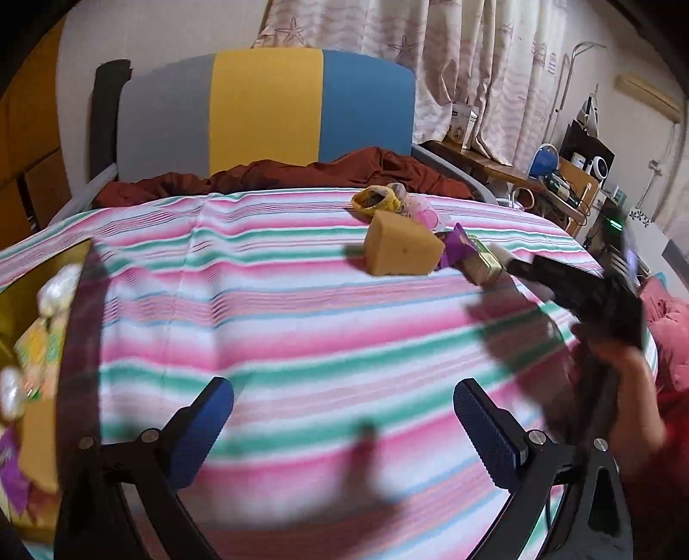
| closer to camera (the spot at pixel [448, 349] vs the spot at pixel [150, 344]) | the spot at pixel [150, 344] |
| closer to camera (the spot at pixel [316, 491] vs the spot at pixel [147, 325]) | the spot at pixel [316, 491] |
| closer to camera (the spot at pixel [439, 474] vs the spot at pixel [276, 319]) | the spot at pixel [439, 474] |
| sensor-to-spot at pixel [395, 171] distance | 59.9 cm |
| the spot at pixel [147, 325]–the spot at pixel [439, 474] distance | 24.3 cm |
| the spot at pixel [276, 319] distance from the spot at pixel [395, 171] | 55.5 cm |
